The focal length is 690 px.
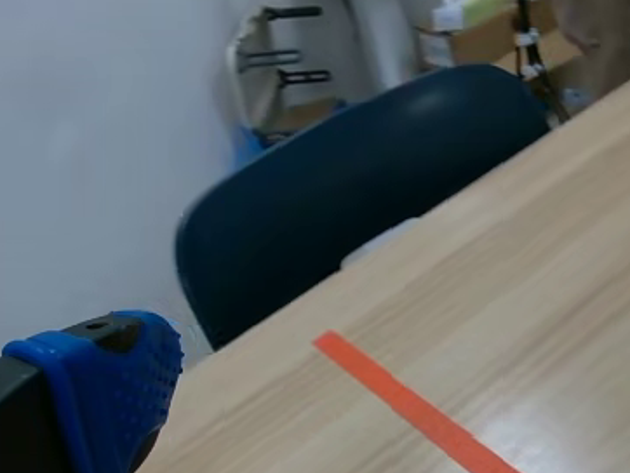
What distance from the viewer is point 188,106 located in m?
1.879

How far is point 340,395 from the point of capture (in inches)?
19.23

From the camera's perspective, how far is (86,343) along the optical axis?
95 mm

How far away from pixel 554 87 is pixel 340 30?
0.952 meters

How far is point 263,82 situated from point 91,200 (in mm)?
1251

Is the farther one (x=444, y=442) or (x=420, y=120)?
(x=420, y=120)

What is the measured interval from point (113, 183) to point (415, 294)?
1.009 meters

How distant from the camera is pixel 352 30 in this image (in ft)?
8.722

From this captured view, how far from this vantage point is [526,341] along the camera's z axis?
46.6 cm

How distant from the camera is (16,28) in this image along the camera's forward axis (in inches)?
50.09

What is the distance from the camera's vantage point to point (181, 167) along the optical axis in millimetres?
1743

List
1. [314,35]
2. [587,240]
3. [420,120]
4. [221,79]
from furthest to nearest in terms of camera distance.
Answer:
[314,35]
[221,79]
[420,120]
[587,240]

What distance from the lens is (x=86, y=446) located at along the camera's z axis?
0.304ft

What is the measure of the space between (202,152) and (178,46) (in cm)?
28.1

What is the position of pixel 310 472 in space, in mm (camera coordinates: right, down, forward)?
(-3, 154, 437)

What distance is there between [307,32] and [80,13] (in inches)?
50.18

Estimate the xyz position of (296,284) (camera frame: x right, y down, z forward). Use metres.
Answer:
(-0.017, 0.048, 0.680)

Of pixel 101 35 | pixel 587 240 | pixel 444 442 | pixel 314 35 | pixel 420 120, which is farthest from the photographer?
pixel 314 35

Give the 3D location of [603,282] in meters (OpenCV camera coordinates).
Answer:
(0.215, 0.034, 0.491)

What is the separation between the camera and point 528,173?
66.1 cm

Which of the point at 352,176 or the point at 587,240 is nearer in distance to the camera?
the point at 587,240

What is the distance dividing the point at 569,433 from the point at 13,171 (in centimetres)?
102.3

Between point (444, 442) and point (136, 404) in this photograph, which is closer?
point (136, 404)
